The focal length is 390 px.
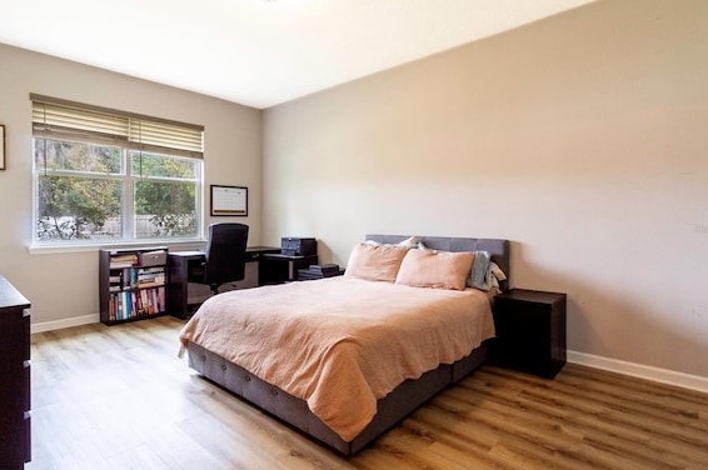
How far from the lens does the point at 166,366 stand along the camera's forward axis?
2994 mm

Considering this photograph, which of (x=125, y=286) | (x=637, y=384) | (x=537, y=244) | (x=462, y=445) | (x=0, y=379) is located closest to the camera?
(x=0, y=379)

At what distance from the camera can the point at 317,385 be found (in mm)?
1906

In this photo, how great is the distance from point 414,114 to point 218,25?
2.05m

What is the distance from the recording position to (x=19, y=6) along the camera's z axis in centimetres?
285

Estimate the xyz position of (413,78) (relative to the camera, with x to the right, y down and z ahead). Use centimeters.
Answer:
(62, -165, 407)

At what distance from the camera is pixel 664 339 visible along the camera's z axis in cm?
284

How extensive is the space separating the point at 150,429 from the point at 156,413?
18cm

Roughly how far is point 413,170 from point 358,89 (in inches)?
50.2

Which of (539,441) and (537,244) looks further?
(537,244)

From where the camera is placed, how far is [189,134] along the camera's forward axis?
4.95 meters

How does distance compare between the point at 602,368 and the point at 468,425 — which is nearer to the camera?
the point at 468,425

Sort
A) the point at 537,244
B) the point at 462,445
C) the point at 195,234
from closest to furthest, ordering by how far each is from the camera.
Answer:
the point at 462,445, the point at 537,244, the point at 195,234

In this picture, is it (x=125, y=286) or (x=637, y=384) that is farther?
(x=125, y=286)

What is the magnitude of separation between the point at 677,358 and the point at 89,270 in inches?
210

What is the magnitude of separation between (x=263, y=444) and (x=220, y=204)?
12.8ft

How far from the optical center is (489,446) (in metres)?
2.03

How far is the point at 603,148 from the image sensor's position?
303cm

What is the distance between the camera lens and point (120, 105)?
426 cm

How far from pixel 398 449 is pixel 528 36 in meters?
3.32

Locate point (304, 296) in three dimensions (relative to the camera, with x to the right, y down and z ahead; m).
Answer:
(-0.37, 0.45, 2.84)

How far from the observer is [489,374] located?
3015 millimetres

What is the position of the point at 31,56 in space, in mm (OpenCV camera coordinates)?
(-3162, -1750, 3640)
